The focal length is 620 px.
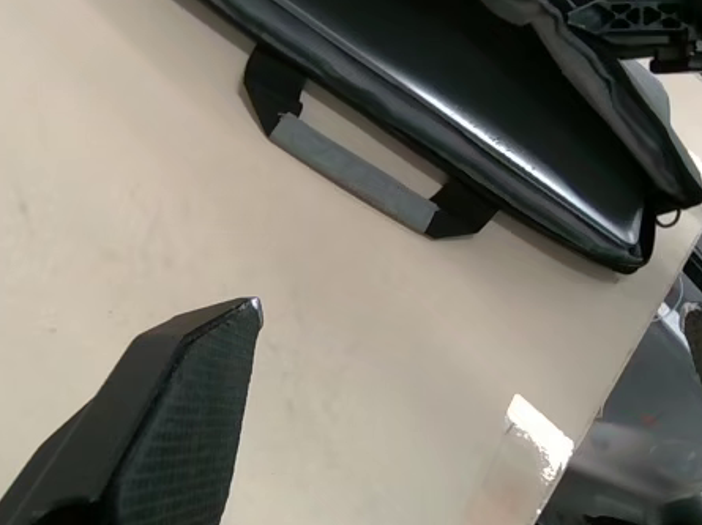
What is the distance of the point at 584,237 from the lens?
13.93 inches

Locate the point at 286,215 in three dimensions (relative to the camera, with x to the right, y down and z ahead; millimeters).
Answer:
(-30, -22, 298)

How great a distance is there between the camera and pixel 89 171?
270mm

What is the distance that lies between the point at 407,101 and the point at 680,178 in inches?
7.04

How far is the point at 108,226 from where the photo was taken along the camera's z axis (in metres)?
0.257

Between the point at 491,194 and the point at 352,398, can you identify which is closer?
the point at 352,398

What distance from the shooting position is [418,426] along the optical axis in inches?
9.91

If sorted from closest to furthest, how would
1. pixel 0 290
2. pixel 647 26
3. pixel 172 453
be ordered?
pixel 172 453
pixel 0 290
pixel 647 26

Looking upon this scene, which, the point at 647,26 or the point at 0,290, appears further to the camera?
the point at 647,26

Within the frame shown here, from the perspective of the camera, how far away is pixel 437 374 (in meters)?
0.271

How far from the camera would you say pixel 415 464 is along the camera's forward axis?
0.790 ft

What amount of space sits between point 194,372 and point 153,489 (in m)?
0.015

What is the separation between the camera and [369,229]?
1.024ft

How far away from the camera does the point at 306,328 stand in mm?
262

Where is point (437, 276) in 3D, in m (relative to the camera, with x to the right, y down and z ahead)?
(0.043, 0.007, 0.308)

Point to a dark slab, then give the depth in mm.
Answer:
(426, 70), 366 mm

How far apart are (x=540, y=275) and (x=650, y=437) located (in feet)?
1.039

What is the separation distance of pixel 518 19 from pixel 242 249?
20.3 centimetres
